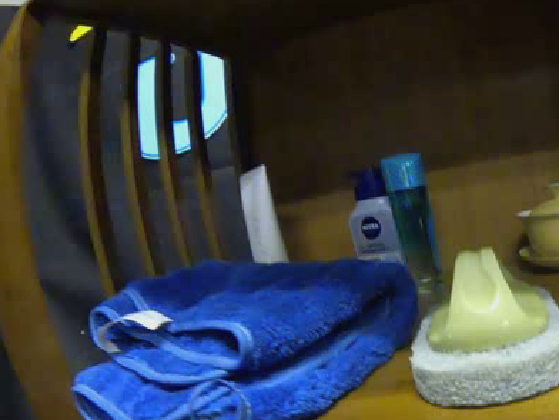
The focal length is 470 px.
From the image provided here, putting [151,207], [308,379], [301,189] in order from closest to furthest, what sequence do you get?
[308,379]
[151,207]
[301,189]

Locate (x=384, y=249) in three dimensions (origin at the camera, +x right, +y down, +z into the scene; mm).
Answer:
(101, 44, 439)

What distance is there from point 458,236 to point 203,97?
1.107 feet

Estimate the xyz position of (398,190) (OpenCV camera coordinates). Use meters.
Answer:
(0.101, -0.019, 0.397)

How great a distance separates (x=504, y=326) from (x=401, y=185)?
0.245 meters

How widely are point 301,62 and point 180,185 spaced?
22.5 centimetres

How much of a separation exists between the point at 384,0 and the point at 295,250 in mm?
342

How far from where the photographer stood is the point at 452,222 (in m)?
0.459

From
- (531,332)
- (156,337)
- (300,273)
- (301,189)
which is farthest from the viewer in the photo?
(301,189)

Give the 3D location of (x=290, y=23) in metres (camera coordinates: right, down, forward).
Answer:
(-0.018, -0.249, 0.515)

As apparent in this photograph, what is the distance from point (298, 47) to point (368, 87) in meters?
0.119

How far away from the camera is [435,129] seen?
18.46 inches

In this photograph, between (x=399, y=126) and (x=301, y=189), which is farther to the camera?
(x=301, y=189)

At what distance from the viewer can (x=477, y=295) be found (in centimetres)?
17.9

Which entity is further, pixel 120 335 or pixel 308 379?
pixel 120 335

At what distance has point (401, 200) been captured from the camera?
1.310ft

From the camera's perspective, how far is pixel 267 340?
0.207 m

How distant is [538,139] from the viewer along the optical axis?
0.418 meters

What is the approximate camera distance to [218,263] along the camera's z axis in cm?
36.0

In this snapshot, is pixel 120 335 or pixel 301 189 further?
pixel 301 189

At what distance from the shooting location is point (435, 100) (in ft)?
1.539

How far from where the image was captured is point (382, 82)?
49.7 centimetres

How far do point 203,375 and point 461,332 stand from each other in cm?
12.2
